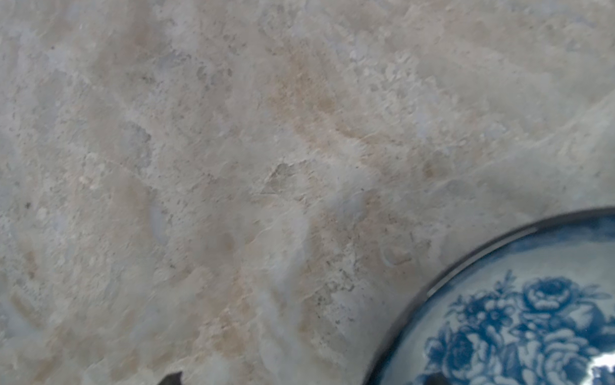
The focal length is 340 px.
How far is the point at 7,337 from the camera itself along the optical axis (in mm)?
154

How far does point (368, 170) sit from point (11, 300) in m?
0.17

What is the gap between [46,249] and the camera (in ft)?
0.49

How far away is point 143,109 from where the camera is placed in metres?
0.14

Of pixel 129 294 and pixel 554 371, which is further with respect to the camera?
pixel 129 294

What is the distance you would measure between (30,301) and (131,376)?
5.8cm

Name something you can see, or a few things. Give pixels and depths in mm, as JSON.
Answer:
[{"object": "blue-white bowl", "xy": [605, 356], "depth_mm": 108}]

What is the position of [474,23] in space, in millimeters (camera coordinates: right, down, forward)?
(60, -57, 124)

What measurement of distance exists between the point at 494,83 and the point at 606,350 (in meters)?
0.09

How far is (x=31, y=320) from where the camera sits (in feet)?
0.50

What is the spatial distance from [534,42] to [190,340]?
16.8 cm

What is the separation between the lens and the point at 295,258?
0.437ft

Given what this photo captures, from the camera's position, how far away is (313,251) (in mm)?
132

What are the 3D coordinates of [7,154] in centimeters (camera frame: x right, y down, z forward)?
(-13.7, -1.6, 15.4)

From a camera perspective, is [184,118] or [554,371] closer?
[554,371]

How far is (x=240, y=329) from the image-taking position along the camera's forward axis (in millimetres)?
137

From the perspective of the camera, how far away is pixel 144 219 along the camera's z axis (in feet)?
0.47
